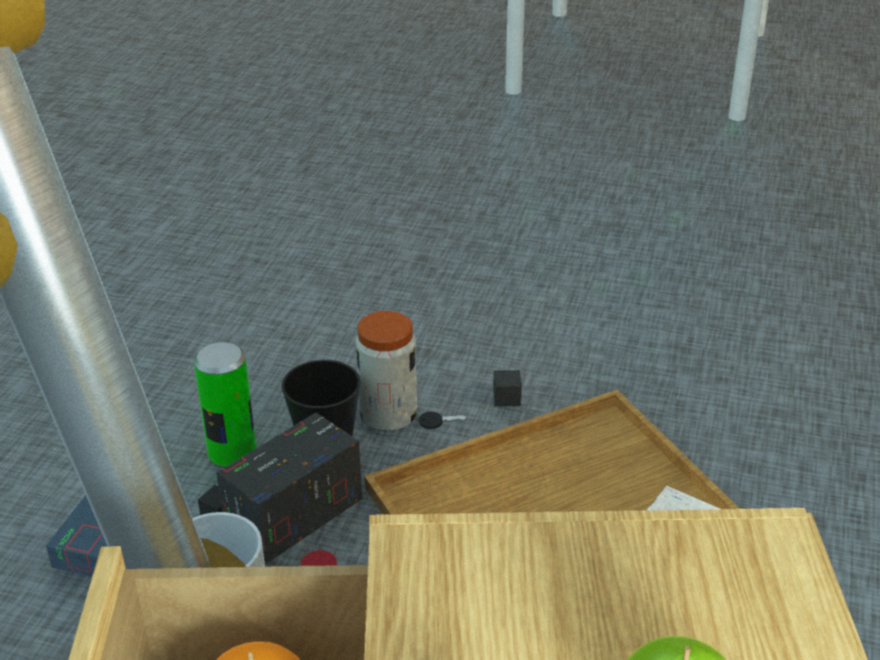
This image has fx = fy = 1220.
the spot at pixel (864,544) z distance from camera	4 ft
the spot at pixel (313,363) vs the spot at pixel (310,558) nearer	the spot at pixel (310,558)
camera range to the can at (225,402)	4 ft
